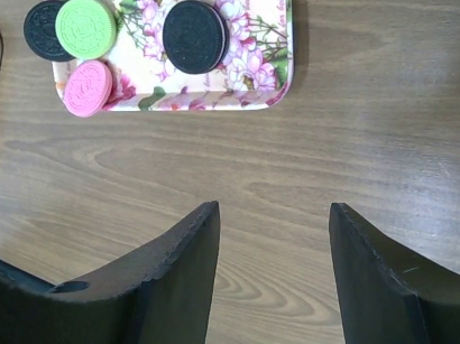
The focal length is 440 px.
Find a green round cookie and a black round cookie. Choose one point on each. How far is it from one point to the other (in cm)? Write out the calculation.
Green round cookie: at (84, 21), depth: about 31.6 cm
Black round cookie: at (194, 28), depth: about 27.2 cm
Gap across the image: about 9.0 cm
Depth gap = 31.6 - 27.2 = 4.4 cm
Distance = sqrt(gap across the image^2 + depth gap^2) = sqrt(9.0^2 + 4.4^2) = 10.0 cm
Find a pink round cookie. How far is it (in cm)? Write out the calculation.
Position in the image: (89, 84)
Edges: (75, 115), (101, 63)
Apparent size = sqrt((101 - 75)^2 + (115 - 63)^2) = 58 px
Actual size: about 4.4 cm
Distance from the camera = focal length * actual size / apparent size = 440 * 4.4 / 58 = 33.4 cm
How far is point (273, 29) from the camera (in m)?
0.26
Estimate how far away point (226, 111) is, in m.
0.29
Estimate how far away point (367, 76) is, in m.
0.24
